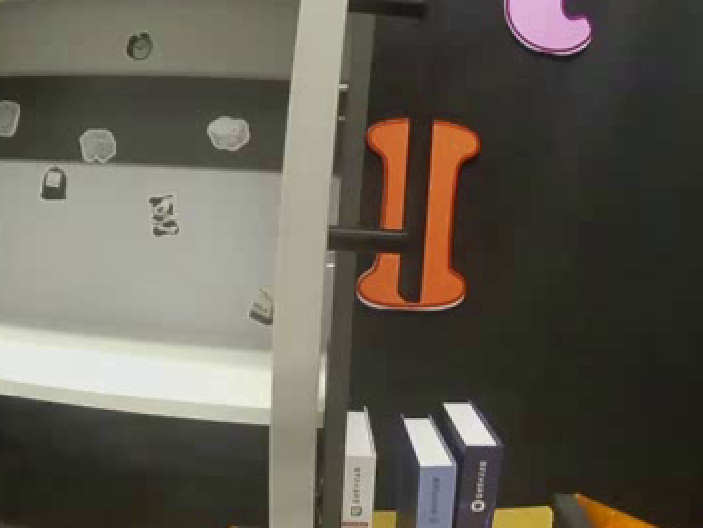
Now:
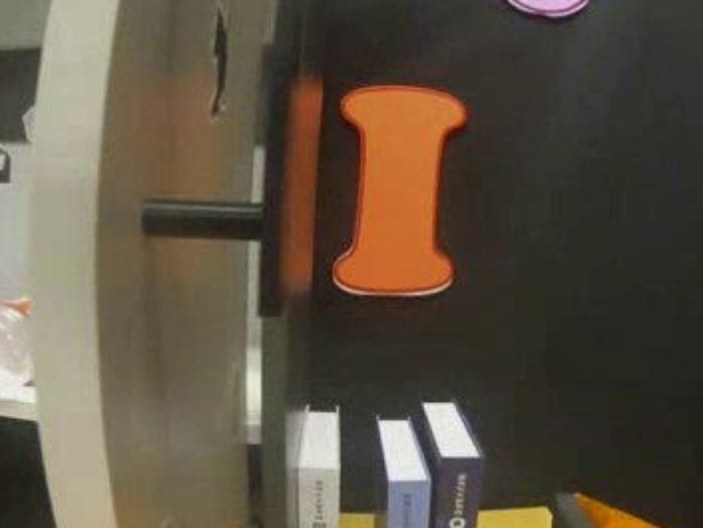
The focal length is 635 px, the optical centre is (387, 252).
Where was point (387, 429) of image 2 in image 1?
[412, 426]
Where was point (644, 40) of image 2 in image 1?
[643, 76]
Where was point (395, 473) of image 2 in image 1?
[425, 460]
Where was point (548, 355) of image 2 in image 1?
[552, 365]
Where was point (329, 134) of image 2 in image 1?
[366, 162]
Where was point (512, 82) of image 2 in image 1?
[522, 115]
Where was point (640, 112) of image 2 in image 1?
[637, 142]
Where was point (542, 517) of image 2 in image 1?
[544, 516]
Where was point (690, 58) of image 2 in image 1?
[684, 92]
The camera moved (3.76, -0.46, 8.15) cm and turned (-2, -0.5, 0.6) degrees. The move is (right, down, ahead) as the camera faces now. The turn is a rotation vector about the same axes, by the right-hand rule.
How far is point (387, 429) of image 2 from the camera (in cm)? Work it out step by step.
In image 1: (412, 426)
Lens distortion: too large to triangulate
Depth ≈ 61.4 cm
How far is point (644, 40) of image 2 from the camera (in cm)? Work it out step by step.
In image 1: (643, 76)
Lens distortion: too large to triangulate
Depth ≈ 87.5 cm
